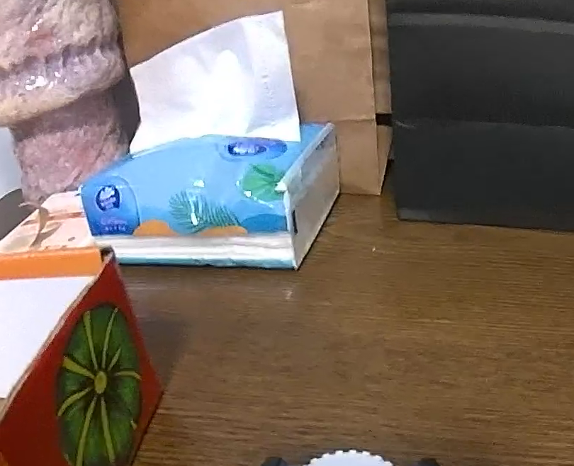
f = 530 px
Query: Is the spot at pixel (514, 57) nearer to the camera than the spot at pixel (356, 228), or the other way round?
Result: the spot at pixel (514, 57)
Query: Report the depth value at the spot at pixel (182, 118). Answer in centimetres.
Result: 33.5 centimetres
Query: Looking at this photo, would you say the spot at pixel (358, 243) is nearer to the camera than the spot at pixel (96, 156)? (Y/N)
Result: Y
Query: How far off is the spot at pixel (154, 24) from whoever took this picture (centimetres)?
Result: 37.9 centimetres
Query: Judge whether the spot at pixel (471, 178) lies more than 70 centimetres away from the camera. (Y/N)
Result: N
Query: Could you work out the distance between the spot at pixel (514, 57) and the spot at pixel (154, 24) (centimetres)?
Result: 25.9 centimetres
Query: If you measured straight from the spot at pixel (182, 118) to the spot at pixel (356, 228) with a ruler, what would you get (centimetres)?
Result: 13.2 centimetres
